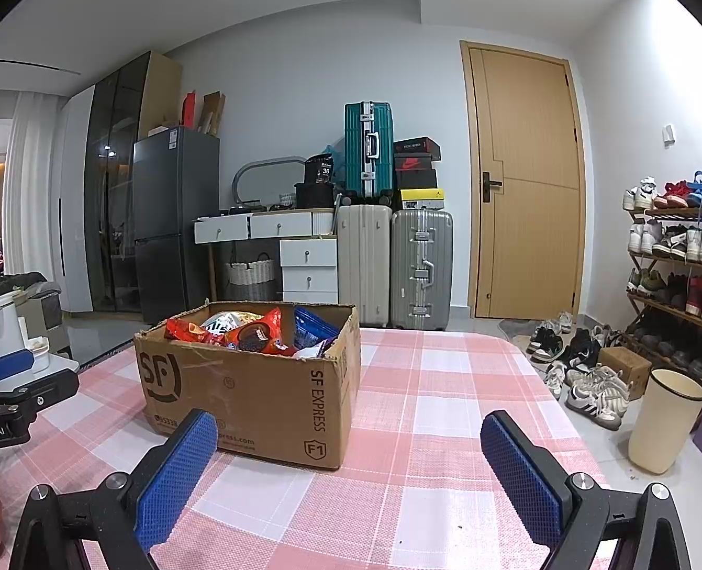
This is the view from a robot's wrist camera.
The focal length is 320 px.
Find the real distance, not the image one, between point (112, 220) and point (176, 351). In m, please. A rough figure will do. 3.42 metres.
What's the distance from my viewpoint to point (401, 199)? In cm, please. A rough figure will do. 217 centimetres.
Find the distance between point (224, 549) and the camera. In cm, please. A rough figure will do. 16 centimetres.
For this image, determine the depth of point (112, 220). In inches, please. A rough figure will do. 104 inches.
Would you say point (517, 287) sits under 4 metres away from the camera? Yes.
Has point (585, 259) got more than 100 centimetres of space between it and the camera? Yes.
